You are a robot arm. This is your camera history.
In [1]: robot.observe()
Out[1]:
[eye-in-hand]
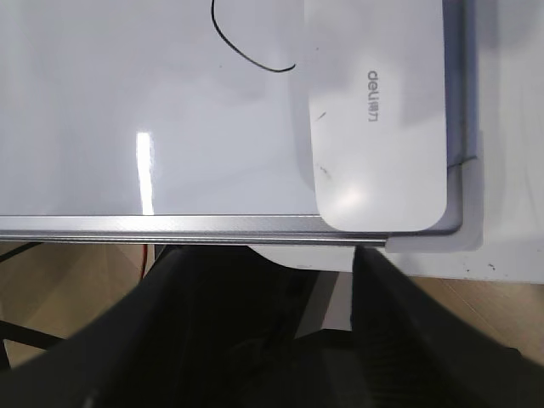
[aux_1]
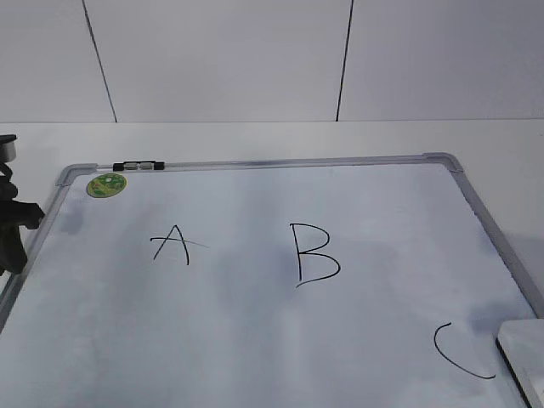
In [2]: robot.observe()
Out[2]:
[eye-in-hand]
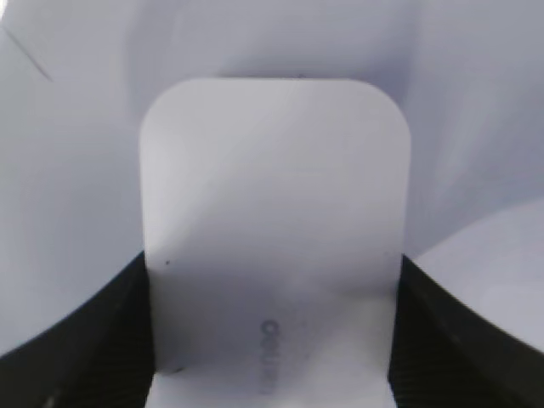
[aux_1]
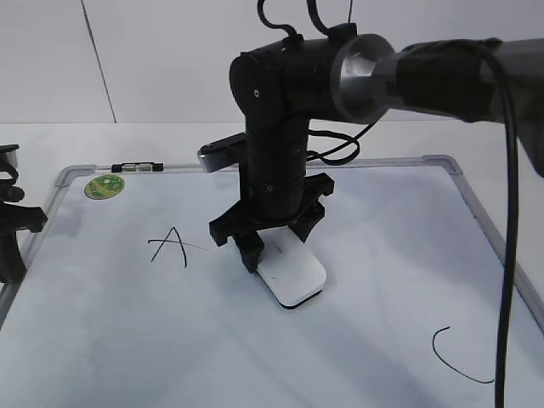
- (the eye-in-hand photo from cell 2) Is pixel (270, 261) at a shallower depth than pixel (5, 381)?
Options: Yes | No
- No
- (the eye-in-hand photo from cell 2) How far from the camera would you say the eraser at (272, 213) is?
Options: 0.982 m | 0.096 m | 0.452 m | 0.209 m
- 0.096 m
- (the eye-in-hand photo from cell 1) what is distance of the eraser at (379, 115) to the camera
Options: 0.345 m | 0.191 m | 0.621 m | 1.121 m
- 0.191 m
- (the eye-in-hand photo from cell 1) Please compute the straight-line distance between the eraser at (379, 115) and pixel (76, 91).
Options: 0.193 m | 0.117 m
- 0.193 m
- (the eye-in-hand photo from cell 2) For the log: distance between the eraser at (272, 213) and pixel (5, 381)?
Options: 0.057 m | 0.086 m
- 0.057 m
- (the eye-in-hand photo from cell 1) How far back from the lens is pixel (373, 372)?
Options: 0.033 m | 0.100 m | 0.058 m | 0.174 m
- 0.100 m
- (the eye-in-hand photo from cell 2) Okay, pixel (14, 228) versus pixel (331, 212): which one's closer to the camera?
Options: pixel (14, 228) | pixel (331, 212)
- pixel (331, 212)
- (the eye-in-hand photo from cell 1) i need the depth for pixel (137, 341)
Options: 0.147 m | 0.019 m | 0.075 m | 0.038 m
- 0.075 m
